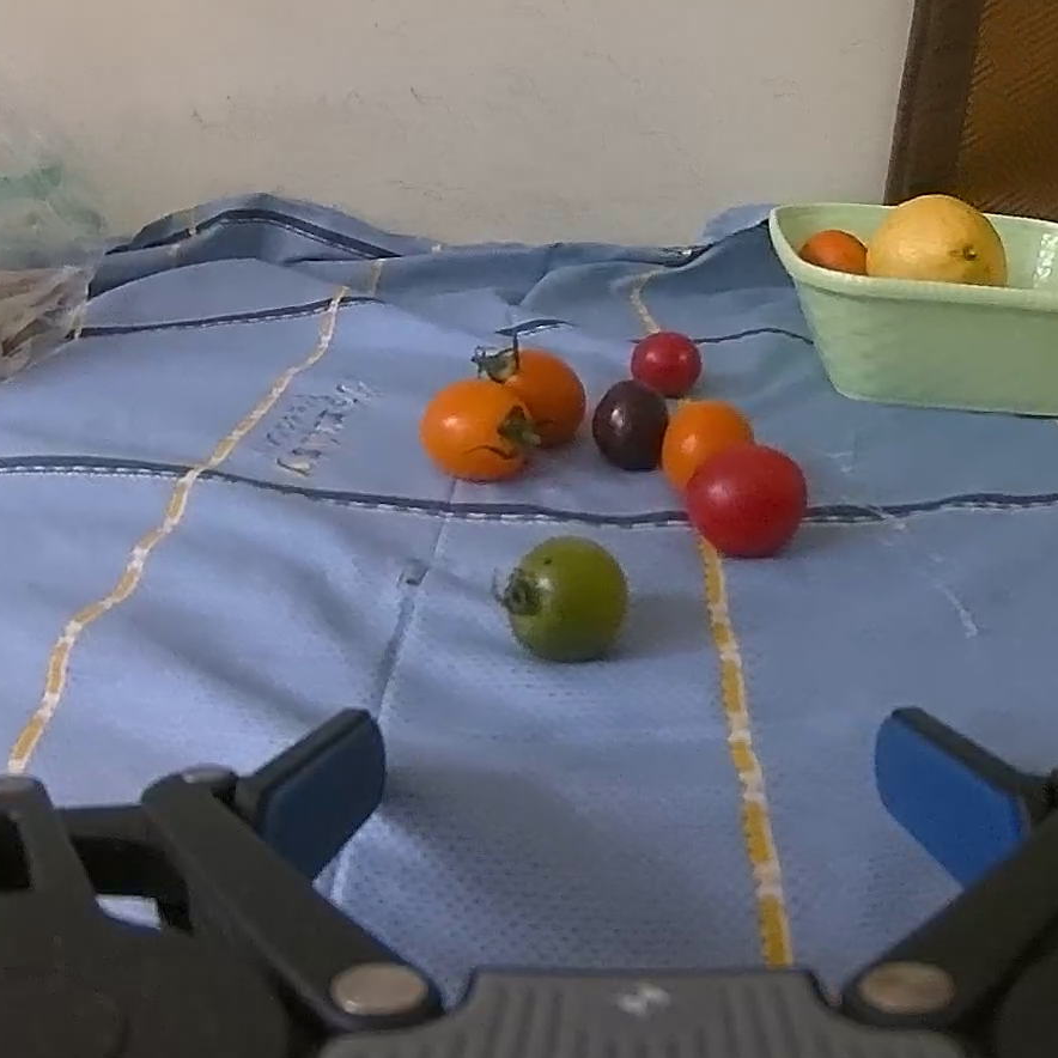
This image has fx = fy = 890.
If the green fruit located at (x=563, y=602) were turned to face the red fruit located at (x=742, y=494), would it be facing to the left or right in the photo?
right
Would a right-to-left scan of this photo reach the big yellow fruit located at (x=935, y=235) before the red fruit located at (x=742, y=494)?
yes
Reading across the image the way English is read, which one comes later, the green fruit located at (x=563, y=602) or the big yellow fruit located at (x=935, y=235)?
the big yellow fruit
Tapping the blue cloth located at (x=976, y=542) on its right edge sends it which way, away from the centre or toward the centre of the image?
toward the centre
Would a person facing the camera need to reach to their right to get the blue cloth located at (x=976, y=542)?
no
